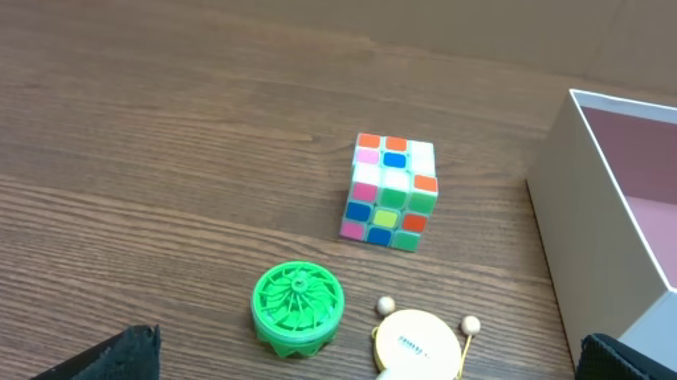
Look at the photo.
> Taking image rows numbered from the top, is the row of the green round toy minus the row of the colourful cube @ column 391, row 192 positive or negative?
Positive
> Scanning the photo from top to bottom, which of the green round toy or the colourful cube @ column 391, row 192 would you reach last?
The green round toy
